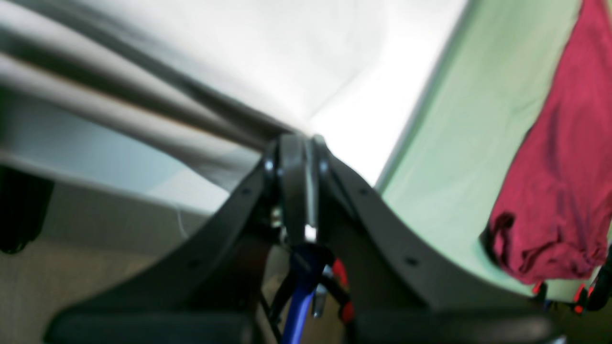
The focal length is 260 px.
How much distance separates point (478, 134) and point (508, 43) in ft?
0.331

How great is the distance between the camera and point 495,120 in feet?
0.996

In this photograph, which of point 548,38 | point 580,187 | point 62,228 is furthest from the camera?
point 62,228

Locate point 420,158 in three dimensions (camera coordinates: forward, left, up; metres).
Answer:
(0.262, -0.113, 0.014)

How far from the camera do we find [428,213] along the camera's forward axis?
0.294 meters

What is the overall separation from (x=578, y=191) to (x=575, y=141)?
104 mm

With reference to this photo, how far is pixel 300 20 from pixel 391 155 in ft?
0.464

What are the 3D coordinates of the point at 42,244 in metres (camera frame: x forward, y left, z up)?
(0.757, 0.776, -0.213)

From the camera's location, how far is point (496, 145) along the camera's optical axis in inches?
12.54

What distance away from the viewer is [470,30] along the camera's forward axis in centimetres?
24.8

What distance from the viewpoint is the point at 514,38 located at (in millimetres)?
283

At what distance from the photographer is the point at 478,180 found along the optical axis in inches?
12.68

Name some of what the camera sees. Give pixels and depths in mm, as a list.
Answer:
- red cloth [559, 181]: 410 mm

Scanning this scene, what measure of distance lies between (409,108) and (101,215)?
949mm

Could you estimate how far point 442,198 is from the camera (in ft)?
0.981

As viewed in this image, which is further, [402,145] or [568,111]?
[568,111]

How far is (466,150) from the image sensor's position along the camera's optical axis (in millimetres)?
294
